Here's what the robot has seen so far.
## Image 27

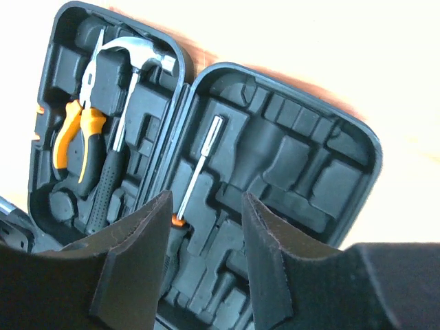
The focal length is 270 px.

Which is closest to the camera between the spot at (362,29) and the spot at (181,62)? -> The spot at (362,29)
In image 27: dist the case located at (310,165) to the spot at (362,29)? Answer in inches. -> ~3.9 inches
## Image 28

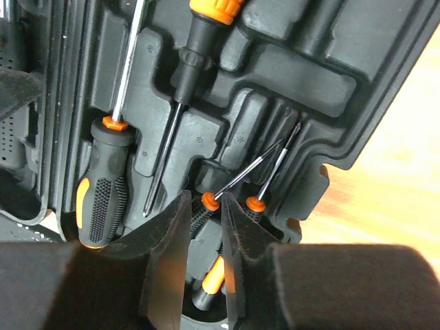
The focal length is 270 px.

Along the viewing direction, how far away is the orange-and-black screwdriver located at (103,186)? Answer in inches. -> ~6.6 inches
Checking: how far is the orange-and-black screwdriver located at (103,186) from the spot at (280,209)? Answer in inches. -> ~4.3 inches
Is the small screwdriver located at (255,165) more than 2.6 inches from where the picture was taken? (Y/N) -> Y
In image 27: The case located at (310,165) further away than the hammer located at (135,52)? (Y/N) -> N
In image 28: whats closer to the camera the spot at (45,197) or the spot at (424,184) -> The spot at (424,184)
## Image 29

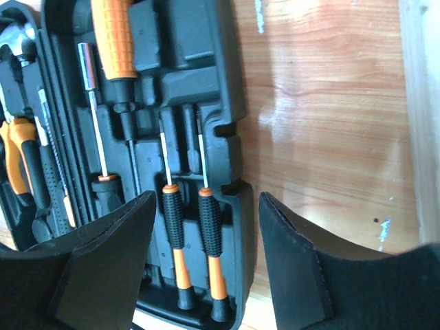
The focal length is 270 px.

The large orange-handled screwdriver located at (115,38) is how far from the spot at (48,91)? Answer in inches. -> ~3.3 inches
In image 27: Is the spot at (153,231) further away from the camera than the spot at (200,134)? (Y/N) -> N
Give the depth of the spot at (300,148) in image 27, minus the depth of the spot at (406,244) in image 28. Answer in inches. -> 1.5 inches
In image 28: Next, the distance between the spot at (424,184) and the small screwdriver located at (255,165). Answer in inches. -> ~3.6 inches
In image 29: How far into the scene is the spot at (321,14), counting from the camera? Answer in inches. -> ~5.4 inches
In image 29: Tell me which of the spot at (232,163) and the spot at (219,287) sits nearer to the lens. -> The spot at (232,163)
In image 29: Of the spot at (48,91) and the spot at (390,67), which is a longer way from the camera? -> The spot at (48,91)
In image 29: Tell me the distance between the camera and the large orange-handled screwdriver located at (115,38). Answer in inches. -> ~6.7 inches
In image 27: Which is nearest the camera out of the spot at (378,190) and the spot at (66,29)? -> The spot at (378,190)
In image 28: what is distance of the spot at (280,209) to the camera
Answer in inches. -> ~5.3 inches
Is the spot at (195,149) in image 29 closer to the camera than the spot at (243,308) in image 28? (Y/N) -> N
